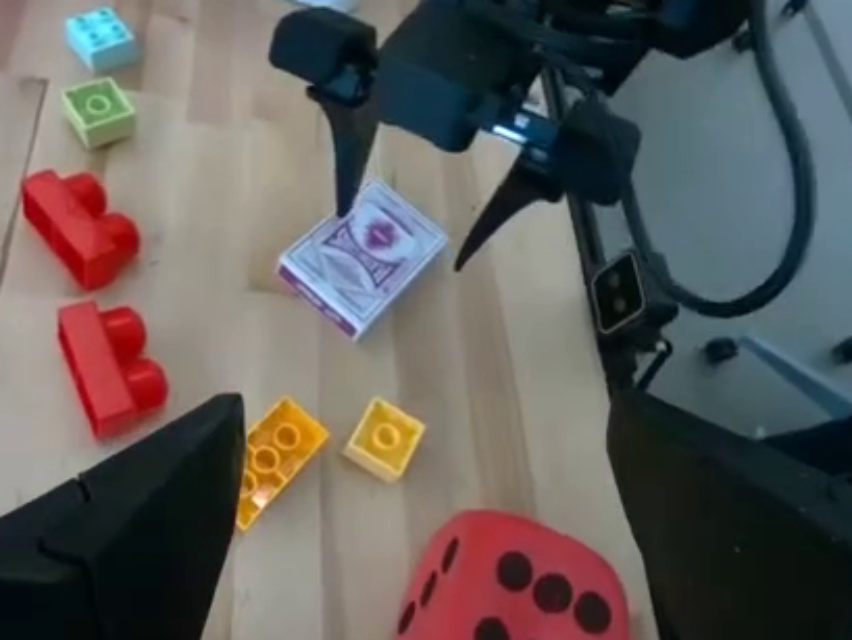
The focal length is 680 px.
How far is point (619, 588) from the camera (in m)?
0.291
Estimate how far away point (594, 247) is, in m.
0.480
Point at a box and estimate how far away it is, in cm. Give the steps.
Pixel: (353, 263)
Opposite edges: (327, 222), (400, 290)
Apparent span = √((400 − 327)² + (290 − 222)²) = 100 px
Actual span ≈ 6.1 cm
Depth = focal length × actual span ÷ apparent span = 680 × 6.1 ÷ 100 = 41.5 cm
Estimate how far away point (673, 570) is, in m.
0.088
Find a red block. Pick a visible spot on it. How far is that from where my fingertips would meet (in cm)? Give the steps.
Where the fingertips would meet: pixel (432, 418), depth ≈ 11.0 cm
Red block: pixel (88, 234), depth ≈ 35.6 cm
Forward = object depth − fingertip depth = 35.6 − 11.0 = 24.6 cm
Right of the fingertips ≈ -15.9 cm
Down from the fingertips ≈ -5.4 cm
Straight-line distance = √(forward² + right² + down²) = √(24.6² + (-15.9)² + (-5.4)²) = 29.8 cm
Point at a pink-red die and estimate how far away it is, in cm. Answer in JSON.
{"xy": [515, 603], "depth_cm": 27.7}
